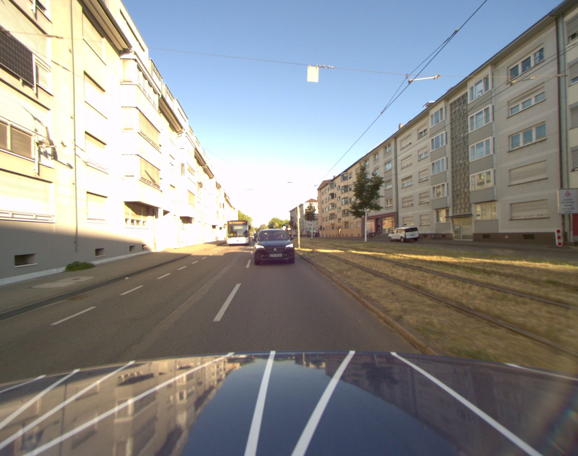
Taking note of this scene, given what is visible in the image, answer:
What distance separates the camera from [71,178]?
9022 mm

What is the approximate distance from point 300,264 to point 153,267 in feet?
23.0

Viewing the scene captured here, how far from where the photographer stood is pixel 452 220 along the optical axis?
2606cm

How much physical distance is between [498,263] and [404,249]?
6.59 meters

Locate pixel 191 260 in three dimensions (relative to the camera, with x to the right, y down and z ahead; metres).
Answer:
(-6.05, 2.00, 13.94)

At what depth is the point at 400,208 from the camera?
3547cm

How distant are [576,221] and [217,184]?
43.2 meters

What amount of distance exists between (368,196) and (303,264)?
16.5m

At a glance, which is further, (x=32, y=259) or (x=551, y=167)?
(x=551, y=167)

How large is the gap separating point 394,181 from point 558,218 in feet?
68.6

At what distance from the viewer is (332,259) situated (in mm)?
11519

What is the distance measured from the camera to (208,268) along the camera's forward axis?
10660 millimetres

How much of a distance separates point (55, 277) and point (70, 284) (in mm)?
1925

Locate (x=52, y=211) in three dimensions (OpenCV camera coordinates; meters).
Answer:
(-8.74, -0.59, 8.06)

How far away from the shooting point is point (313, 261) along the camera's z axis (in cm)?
1112

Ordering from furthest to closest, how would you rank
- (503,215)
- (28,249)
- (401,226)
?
(401,226), (503,215), (28,249)

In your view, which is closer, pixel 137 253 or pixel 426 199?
pixel 137 253

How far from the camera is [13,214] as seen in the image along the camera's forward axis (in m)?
6.72

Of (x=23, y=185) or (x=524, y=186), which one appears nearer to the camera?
(x=23, y=185)

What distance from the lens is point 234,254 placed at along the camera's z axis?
55.7ft

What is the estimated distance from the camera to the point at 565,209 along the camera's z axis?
16009mm

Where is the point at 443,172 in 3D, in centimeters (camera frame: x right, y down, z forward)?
(1651, -591, 2679)

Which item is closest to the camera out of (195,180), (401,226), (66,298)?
(66,298)
